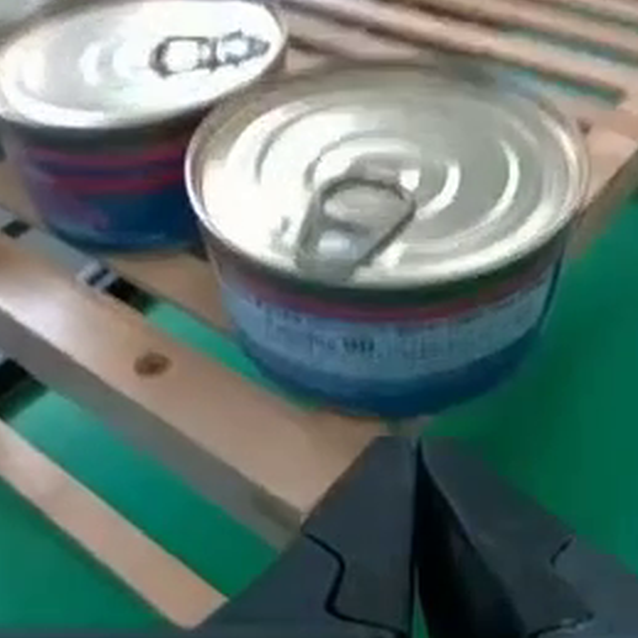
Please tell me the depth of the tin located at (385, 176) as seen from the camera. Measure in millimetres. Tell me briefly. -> The depth of the tin located at (385, 176) is 172 mm.
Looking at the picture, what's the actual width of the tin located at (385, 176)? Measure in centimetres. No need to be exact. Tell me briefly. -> In reality, the tin located at (385, 176) is 7 cm wide.
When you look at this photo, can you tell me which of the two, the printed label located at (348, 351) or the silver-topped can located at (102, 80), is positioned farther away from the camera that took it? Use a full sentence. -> Out of the printed label located at (348, 351) and the silver-topped can located at (102, 80), the one further from the camera is the silver-topped can.
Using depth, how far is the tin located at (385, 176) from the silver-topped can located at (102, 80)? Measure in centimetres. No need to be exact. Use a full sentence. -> The tin located at (385, 176) and the silver-topped can located at (102, 80) sit about 9 cm from each other.
